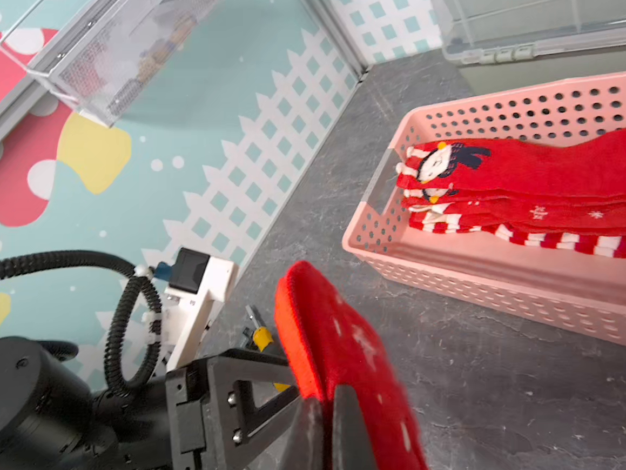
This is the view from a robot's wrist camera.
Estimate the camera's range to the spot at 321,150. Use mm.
758

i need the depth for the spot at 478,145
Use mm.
424

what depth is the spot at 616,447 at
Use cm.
26.1

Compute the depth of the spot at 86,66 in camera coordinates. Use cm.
44.5

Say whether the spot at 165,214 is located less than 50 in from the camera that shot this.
yes

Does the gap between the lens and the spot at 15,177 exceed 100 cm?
no

